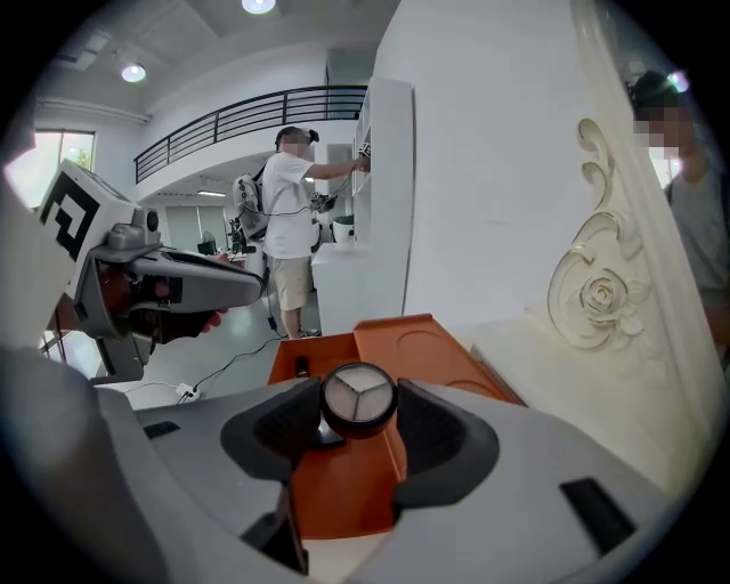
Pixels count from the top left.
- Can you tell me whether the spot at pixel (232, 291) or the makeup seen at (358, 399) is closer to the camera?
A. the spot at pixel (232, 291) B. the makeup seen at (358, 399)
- B
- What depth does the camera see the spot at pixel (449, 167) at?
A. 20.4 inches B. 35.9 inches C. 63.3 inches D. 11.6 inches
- A
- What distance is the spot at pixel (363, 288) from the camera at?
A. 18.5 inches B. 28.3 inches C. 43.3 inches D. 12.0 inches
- C
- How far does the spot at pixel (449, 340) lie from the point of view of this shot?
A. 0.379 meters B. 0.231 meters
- B
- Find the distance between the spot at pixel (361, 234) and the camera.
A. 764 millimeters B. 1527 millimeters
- B
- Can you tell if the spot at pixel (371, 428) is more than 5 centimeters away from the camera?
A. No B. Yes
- B
